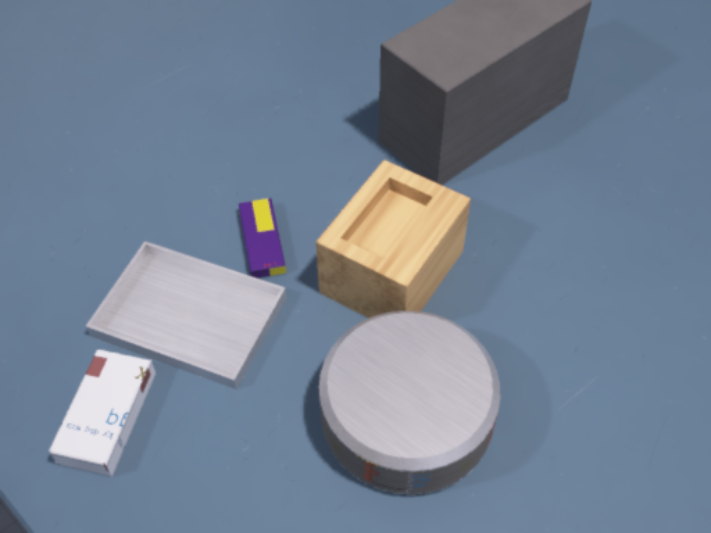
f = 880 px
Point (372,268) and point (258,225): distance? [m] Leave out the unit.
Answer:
0.094
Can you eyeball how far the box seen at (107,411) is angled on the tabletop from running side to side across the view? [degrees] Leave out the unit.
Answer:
77
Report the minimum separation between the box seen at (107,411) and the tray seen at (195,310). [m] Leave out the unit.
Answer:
0.007
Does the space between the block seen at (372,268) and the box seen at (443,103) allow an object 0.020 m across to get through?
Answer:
yep
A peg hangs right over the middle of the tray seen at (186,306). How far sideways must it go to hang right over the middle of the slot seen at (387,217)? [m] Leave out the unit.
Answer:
0.111
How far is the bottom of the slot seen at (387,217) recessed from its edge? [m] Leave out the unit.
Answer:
0.010
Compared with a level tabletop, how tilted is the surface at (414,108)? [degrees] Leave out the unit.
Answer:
90
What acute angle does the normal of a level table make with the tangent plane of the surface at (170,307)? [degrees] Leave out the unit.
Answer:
90
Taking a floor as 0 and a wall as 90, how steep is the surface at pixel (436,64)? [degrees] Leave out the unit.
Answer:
0
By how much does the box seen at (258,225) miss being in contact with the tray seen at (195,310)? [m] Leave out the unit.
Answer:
0.004
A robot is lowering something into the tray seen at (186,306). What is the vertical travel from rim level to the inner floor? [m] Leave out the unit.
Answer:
0.008
